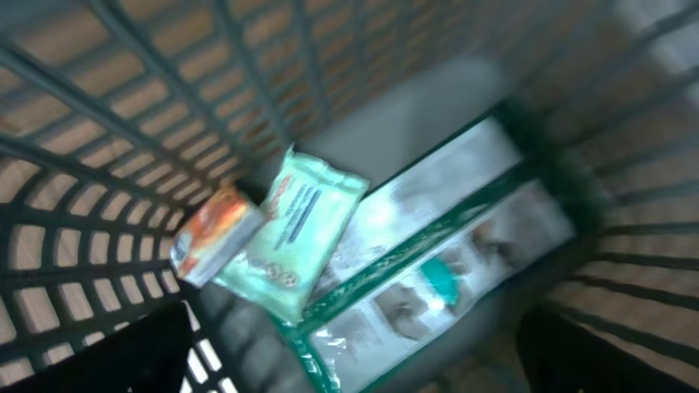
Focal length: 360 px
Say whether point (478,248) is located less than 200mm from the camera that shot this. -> no
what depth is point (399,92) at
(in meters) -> about 0.330m
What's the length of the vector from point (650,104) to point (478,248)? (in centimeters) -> about 15.7cm
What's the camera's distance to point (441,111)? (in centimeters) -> about 33.3cm
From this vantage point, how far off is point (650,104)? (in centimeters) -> about 23.4cm
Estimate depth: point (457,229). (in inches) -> about 12.1in
